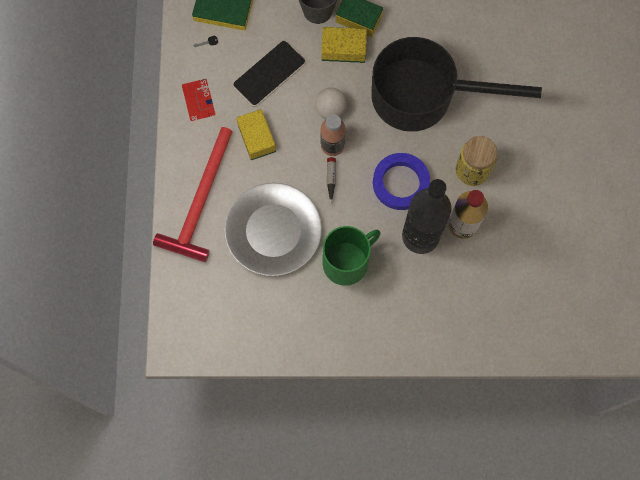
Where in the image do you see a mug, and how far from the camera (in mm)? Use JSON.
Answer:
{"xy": [347, 254], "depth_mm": 1992}

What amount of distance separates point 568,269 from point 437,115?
40.4 cm

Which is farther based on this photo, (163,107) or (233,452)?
(233,452)

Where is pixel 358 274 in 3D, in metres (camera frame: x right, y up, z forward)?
(0.074, -0.066, 1.918)

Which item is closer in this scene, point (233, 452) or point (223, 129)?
point (223, 129)

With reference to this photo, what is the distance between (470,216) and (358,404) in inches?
32.77

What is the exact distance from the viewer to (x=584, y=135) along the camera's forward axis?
2.06 meters

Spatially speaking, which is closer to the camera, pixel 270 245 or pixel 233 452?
pixel 270 245

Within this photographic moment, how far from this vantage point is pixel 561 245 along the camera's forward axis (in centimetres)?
200.0

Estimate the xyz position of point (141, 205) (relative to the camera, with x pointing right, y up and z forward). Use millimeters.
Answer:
(-480, 93, 2692)

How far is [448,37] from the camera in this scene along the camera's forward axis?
2.12 meters

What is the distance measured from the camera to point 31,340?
181.5cm

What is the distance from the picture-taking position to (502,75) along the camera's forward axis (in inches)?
82.72

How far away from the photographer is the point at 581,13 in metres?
2.14

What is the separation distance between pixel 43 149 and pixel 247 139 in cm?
39.9

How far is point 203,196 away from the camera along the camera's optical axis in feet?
6.58

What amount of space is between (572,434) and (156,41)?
1550mm

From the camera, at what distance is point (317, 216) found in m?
2.00
